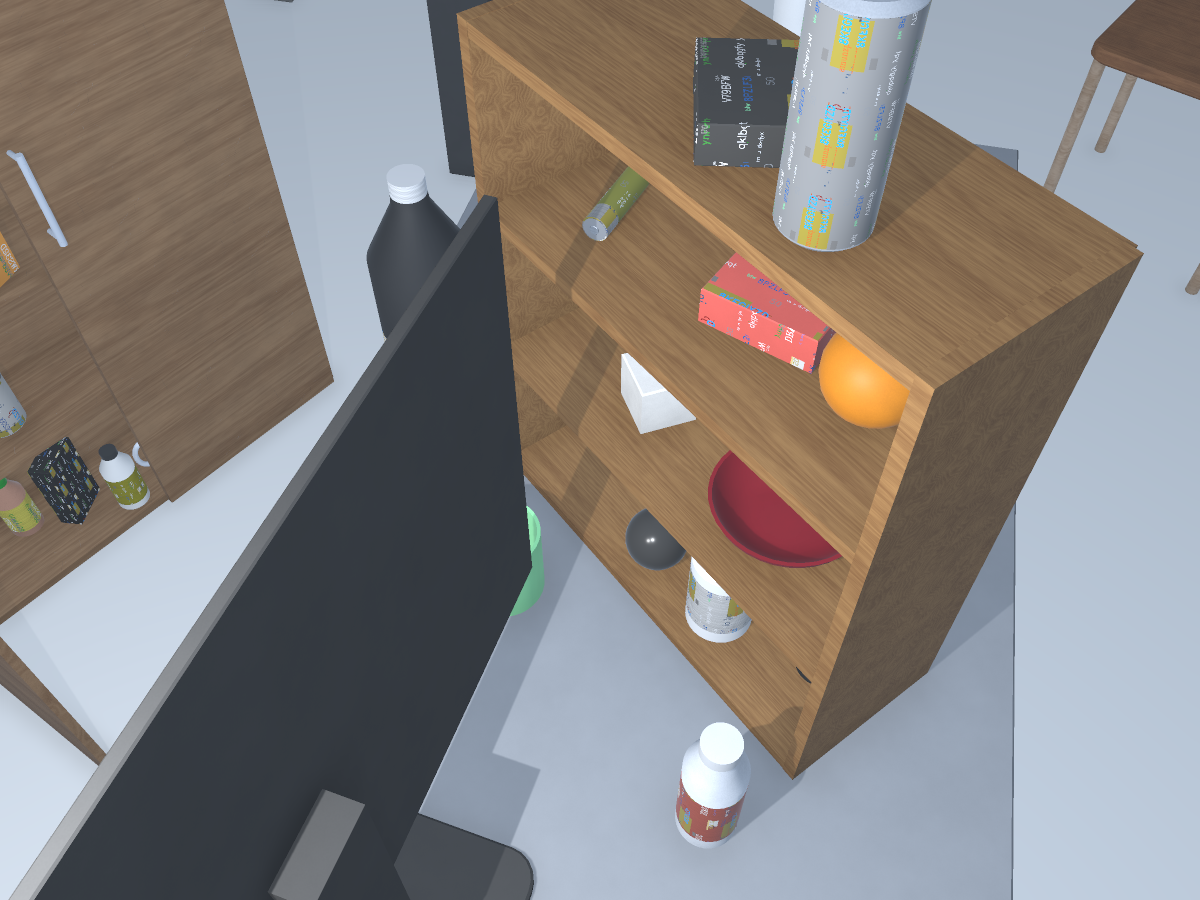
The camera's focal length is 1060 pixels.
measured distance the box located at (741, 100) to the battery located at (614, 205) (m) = 0.20
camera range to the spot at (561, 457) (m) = 1.03
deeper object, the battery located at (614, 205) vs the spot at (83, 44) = spot at (83, 44)
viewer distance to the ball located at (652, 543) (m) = 0.91
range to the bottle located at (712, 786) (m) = 0.73
